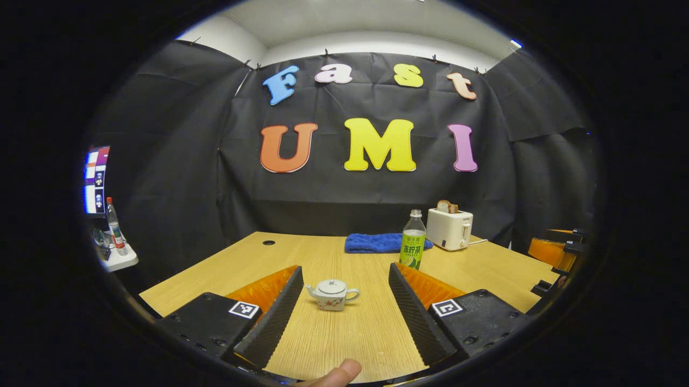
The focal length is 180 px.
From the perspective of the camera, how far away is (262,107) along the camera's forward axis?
77.9cm

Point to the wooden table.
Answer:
(344,344)

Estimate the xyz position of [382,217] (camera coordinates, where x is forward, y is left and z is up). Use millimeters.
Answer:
(750, -176, -100)

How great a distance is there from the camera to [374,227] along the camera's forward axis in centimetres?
76.0

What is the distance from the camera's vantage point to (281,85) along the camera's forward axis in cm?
76.7

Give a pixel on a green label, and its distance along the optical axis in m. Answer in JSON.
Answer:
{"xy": [412, 247], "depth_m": 0.363}

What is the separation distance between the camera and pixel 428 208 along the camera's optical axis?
0.73 m

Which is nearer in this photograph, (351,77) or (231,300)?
(231,300)

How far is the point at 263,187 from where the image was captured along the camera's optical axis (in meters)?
0.78

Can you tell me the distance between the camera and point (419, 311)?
2.66 inches

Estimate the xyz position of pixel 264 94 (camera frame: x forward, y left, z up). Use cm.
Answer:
(77.2, 47.6, 69.9)

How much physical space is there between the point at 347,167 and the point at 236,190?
0.60 meters

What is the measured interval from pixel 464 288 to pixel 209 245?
3.536ft

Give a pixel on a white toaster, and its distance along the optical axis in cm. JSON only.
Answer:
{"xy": [449, 228], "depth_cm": 51.8}

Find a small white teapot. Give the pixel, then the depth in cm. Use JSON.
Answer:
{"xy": [332, 294], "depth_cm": 25.7}

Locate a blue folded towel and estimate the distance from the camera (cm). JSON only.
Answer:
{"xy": [382, 243], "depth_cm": 61.4}

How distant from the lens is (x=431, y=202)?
726 millimetres

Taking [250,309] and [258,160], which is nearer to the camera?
[250,309]

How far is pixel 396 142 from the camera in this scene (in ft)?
2.42

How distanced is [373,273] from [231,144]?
0.96m

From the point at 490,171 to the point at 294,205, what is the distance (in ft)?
3.36

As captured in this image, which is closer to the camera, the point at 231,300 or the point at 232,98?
the point at 231,300
